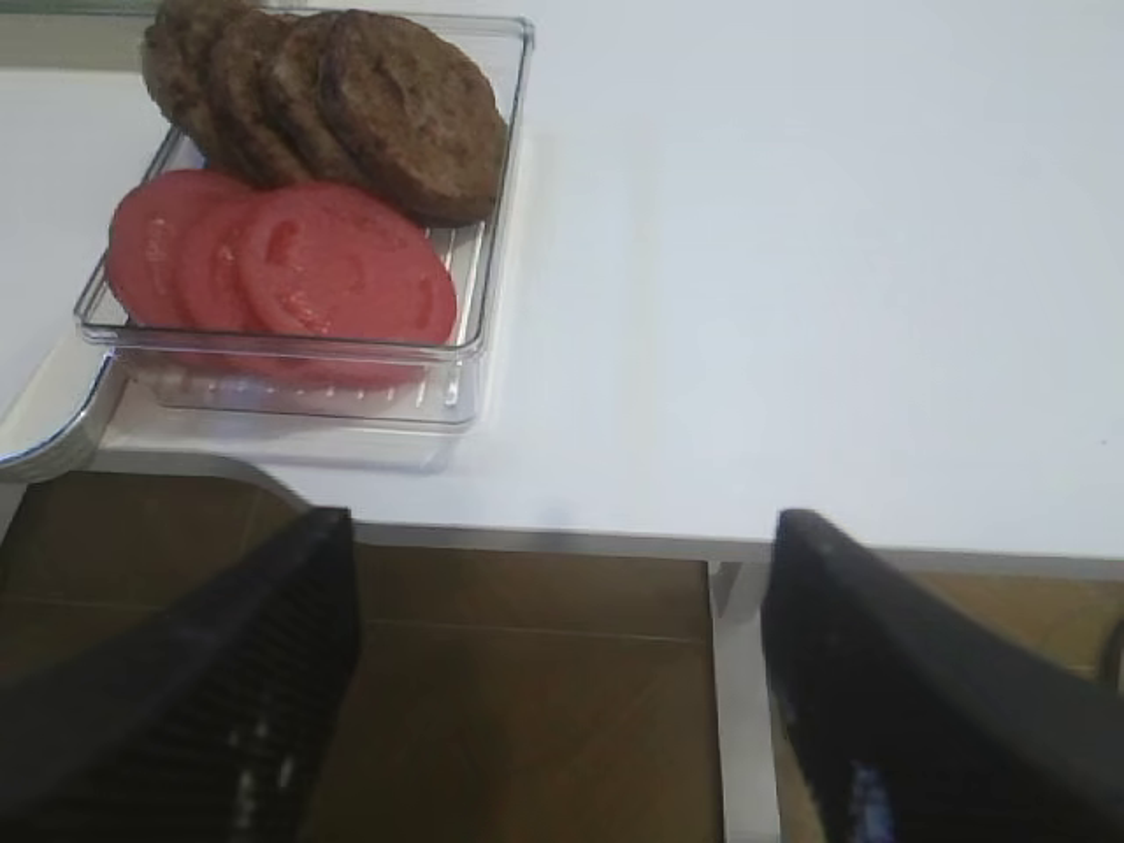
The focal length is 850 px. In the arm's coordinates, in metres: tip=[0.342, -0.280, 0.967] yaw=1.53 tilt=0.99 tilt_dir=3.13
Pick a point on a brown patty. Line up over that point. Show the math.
Brown patty: pixel (408, 100)
Where the gripper would land: (584, 784)
Gap right in the picture: about -0.067 m
Gap up in the picture: about 0.245 m
Picture right, in the arm's axes = (cos(yaw), sin(yaw)) = (cos(1.53), sin(1.53)) = (0.041, 0.999)
Picture up, in the arm's axes = (-sin(yaw), cos(yaw)) = (-0.999, 0.041)
Move = gap right * picture right + gap up * picture up = -0.067 * (0.041, 0.999) + 0.245 * (-0.999, 0.041) = (-0.248, -0.057) m
Target = tip + move = (0.342, -0.280) + (-0.248, -0.057) = (0.094, -0.337) m
Distance to move = sqrt((-0.248)^2 + (-0.057)^2) = 0.254 m
Lined up to begin with (within 0.02 m)? 0.254 >= 0.02, so no
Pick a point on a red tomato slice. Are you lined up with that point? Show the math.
Red tomato slice: pixel (150, 223)
Where the gripper would land: (584, 784)
Gap right in the picture: about -0.144 m
Gap up in the picture: about 0.167 m
Picture right, in the arm's axes = (cos(yaw), sin(yaw)) = (cos(1.53), sin(1.53)) = (0.041, 0.999)
Picture up, in the arm's axes = (-sin(yaw), cos(yaw)) = (-0.999, 0.041)
Move = gap right * picture right + gap up * picture up = -0.144 * (0.041, 0.999) + 0.167 * (-0.999, 0.041) = (-0.173, -0.137) m
Target = tip + move = (0.342, -0.280) + (-0.173, -0.137) = (0.169, -0.417) m
Distance to move = sqrt((-0.173)^2 + (-0.137)^2) = 0.221 m
Lined up (within 0.02 m)? 0.221 >= 0.02, so no
